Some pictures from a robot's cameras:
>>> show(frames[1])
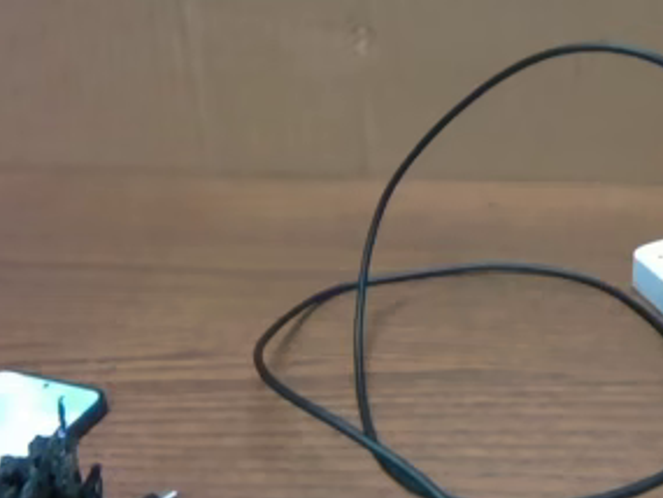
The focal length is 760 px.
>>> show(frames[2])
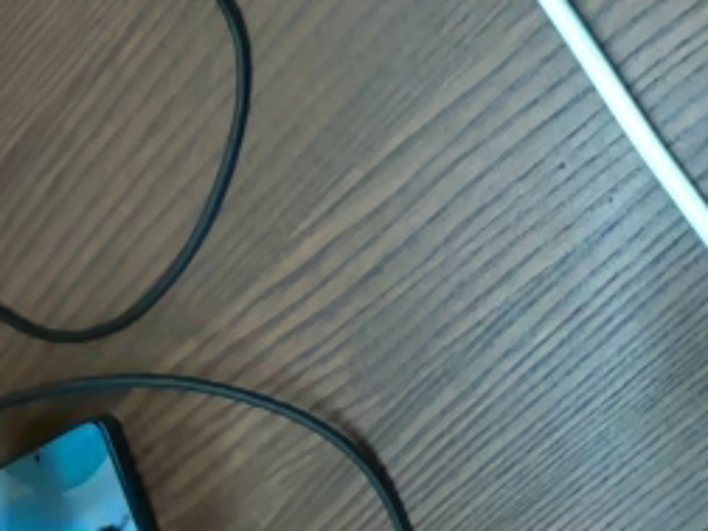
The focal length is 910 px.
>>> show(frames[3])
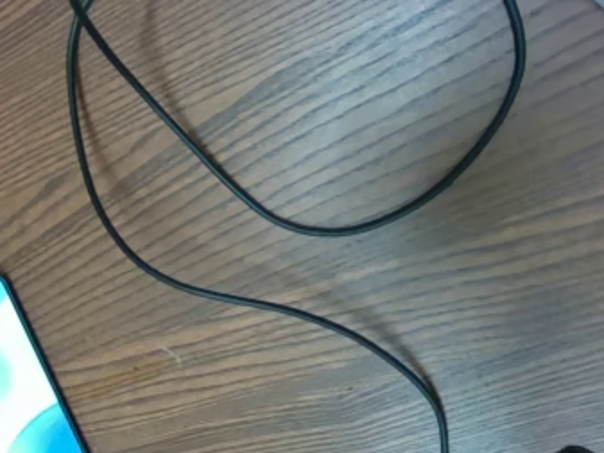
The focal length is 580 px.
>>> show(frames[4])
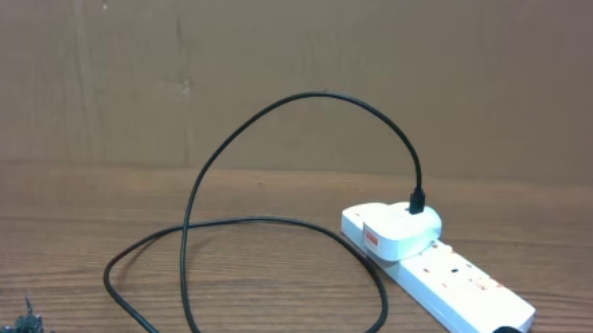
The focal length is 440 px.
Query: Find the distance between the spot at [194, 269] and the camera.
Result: 41.3 centimetres.
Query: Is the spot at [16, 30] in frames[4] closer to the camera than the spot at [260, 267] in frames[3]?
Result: No.
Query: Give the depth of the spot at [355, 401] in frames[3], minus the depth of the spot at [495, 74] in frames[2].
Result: 4.8 centimetres.
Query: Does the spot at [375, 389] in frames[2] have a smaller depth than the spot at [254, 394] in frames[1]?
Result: Yes.
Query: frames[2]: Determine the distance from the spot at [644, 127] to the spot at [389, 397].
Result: 12.9 centimetres.
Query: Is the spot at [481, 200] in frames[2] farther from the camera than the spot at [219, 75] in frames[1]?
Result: No.
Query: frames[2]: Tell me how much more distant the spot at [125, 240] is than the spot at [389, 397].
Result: 5.1 centimetres.
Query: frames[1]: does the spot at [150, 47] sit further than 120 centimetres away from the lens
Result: No.
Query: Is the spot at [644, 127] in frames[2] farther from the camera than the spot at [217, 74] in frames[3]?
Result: No.
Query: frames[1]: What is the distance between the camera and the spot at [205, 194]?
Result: 66.1 centimetres.
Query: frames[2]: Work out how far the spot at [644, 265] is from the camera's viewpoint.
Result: 28.6 centimetres.
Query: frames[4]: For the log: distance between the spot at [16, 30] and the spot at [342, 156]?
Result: 47.9 centimetres.
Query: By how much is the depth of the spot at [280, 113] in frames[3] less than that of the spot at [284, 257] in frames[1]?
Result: 21.5 centimetres.
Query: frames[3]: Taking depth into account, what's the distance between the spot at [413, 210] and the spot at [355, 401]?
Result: 12.4 centimetres.
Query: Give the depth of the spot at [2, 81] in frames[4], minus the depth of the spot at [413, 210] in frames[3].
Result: 28.4 centimetres.
